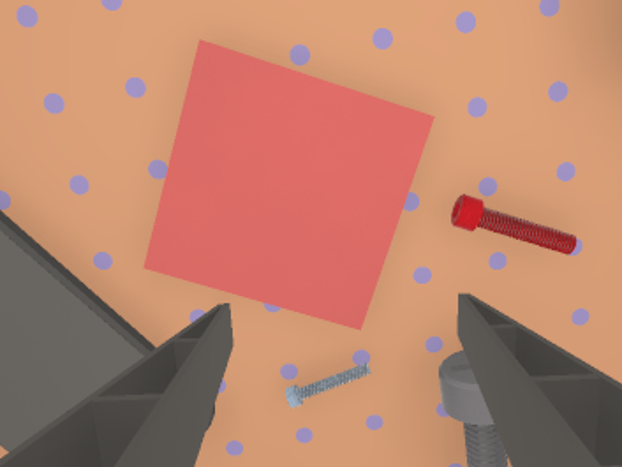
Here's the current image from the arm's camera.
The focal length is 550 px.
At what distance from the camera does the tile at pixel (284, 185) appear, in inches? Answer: 7.8 in
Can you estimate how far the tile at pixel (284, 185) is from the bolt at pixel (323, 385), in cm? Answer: 8.0 cm
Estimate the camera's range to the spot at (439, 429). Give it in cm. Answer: 22.5 cm
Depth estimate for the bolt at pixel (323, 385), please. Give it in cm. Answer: 21.6 cm
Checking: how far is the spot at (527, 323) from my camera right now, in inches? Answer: 8.4 in
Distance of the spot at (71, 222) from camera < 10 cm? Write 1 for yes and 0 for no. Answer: 0
